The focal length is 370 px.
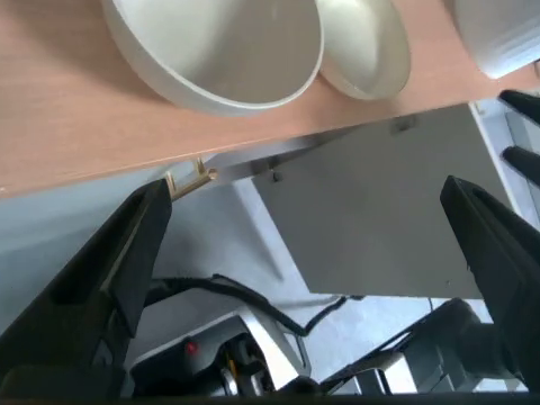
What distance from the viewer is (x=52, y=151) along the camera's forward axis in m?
0.192

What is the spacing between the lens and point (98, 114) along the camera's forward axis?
210 mm

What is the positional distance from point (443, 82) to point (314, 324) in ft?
3.035

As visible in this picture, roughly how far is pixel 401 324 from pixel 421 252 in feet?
2.775

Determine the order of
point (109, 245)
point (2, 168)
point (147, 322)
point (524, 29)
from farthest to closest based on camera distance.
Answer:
point (147, 322) → point (524, 29) → point (2, 168) → point (109, 245)

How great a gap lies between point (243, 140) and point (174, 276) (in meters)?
0.810

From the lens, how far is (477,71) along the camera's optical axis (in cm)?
51.7

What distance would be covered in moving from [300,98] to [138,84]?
0.129 meters

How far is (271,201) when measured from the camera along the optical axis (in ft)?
3.422

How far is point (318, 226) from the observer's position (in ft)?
3.065

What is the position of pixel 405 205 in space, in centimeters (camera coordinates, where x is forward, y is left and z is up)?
(69.9, -26.1, -0.5)

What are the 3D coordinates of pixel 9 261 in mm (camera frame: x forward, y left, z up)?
(800, 563, -128)

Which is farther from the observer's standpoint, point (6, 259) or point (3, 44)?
point (6, 259)

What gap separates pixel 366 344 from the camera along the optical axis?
1.328 m

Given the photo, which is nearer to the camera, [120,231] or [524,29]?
[120,231]

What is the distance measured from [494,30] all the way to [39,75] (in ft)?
1.780

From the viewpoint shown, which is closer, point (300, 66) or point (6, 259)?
point (300, 66)

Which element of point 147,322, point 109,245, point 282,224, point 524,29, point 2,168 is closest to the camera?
point 109,245

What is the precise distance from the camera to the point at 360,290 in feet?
3.045

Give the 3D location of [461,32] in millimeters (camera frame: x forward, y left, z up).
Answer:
(518, -277, 246)

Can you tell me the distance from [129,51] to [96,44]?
4.6 centimetres

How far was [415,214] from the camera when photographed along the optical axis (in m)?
0.690

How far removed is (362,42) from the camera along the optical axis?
0.371 m
